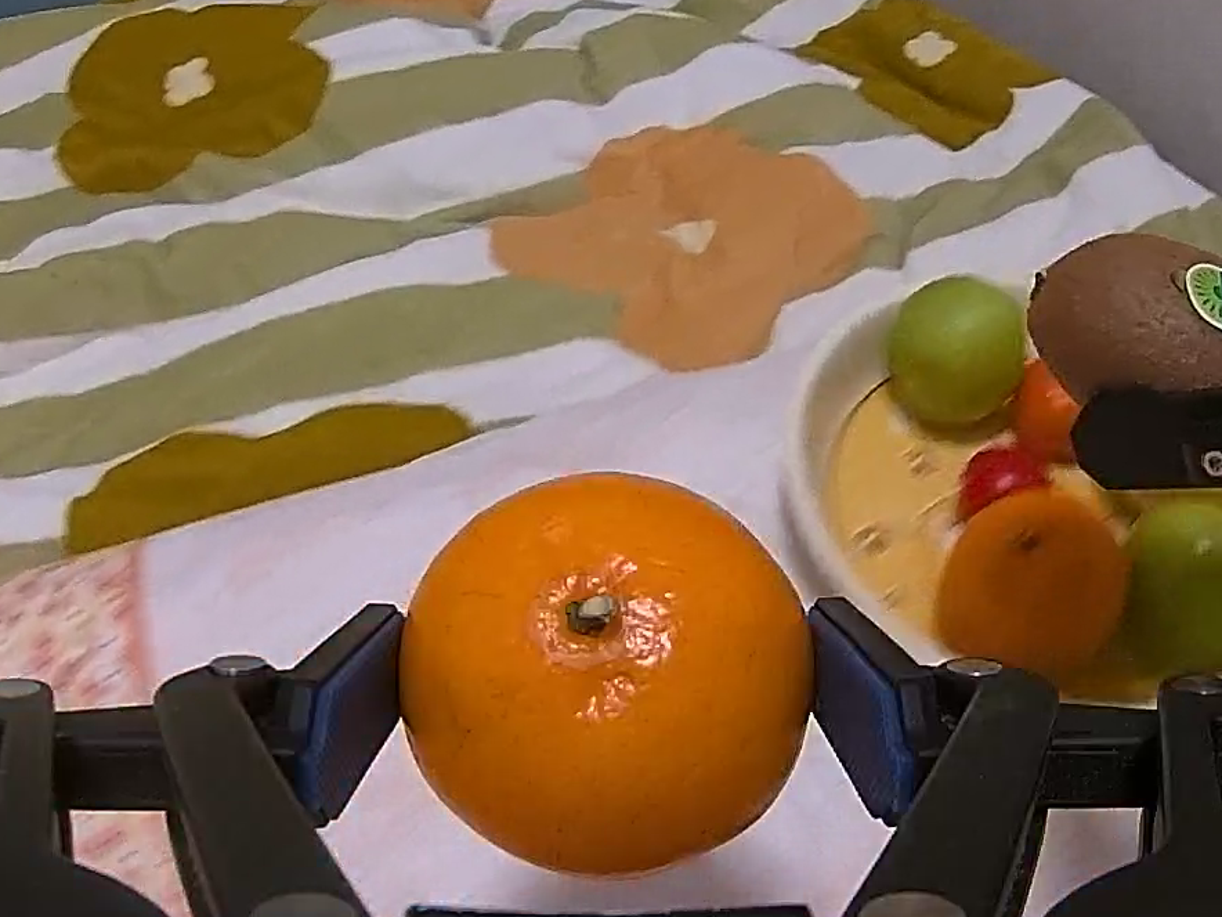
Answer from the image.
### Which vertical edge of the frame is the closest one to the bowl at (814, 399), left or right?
right

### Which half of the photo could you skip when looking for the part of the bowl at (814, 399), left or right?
left

